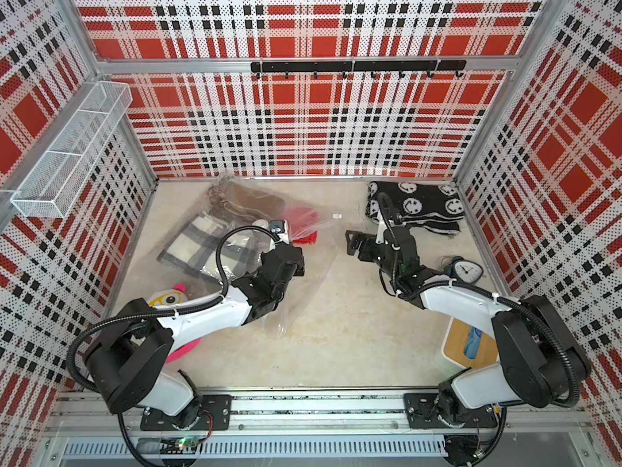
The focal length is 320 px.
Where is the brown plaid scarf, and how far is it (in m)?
(227, 197), 1.098 m
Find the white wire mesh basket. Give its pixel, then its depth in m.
(47, 191), 0.693 m
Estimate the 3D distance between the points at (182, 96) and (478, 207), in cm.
108.2
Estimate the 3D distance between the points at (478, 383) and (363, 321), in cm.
34.5
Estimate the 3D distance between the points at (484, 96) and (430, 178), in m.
0.351
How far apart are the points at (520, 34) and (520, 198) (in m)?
0.448
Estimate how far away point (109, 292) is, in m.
0.997
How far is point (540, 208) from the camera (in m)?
0.878
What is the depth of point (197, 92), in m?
0.996
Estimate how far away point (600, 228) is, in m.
0.708
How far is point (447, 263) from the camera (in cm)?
97.9
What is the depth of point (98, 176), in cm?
95.6
